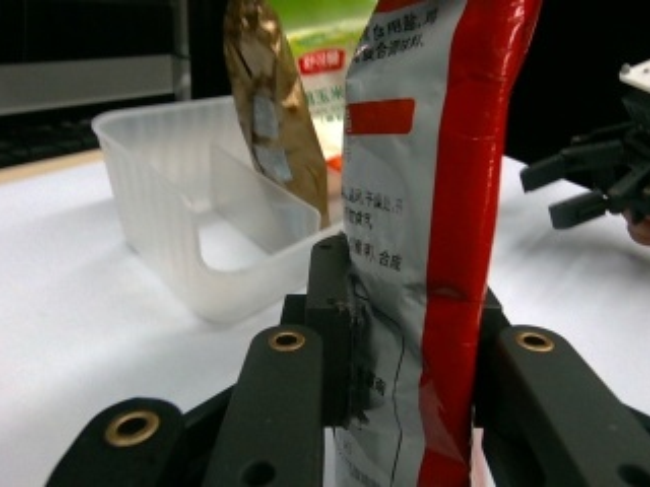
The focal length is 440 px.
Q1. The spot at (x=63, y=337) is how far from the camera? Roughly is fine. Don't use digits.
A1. twenty-six centimetres

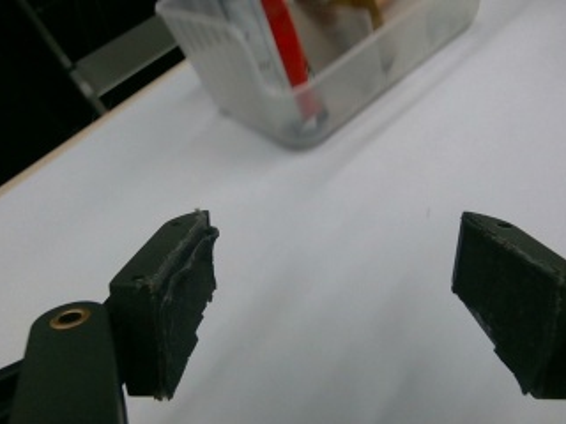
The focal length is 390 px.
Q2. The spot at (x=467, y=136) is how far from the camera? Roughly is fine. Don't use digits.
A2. twenty-four centimetres

